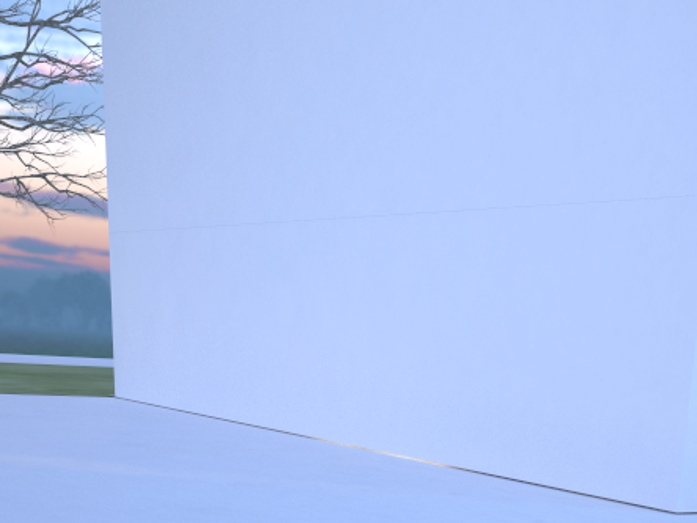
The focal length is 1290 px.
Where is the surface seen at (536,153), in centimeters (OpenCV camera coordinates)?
(97, -53, 740)

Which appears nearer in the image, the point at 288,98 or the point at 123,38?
the point at 288,98

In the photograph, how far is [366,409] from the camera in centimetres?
878

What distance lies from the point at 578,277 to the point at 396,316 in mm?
1769

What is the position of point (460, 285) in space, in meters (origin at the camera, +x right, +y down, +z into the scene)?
(0.63, 0.11, 7.92)

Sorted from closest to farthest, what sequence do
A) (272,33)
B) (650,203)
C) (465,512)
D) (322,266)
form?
(465,512) < (650,203) < (322,266) < (272,33)

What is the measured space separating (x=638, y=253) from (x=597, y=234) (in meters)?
0.33

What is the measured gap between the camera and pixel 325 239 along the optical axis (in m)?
9.34

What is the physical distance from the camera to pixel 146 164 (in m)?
12.1

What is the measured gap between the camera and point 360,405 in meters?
8.85

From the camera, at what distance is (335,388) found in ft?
30.0

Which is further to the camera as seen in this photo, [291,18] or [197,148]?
[197,148]

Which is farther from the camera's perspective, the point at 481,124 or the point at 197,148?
the point at 197,148

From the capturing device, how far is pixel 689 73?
21.1ft

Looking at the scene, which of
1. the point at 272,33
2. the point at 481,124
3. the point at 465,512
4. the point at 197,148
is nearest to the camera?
the point at 465,512

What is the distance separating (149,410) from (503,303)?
4617 millimetres

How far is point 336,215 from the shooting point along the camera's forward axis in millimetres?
9223

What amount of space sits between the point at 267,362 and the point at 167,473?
3323 mm

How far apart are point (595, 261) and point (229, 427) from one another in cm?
391

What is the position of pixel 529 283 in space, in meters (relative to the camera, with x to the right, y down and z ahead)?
(0.95, 0.09, 7.34)

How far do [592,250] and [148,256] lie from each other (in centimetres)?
588

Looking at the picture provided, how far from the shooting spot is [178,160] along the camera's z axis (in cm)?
1149

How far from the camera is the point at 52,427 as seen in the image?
358 inches
